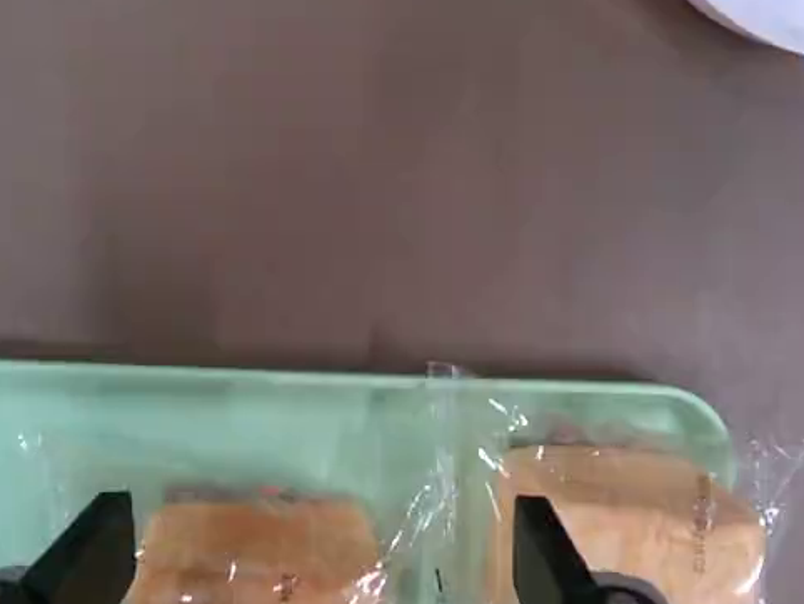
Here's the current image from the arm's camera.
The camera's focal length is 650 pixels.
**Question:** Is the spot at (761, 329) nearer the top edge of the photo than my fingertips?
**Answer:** Yes.

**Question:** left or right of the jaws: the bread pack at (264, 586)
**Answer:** Left.

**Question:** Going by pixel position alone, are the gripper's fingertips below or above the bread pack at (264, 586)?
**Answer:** Above.

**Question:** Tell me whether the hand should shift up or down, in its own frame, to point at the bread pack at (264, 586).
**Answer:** Down.

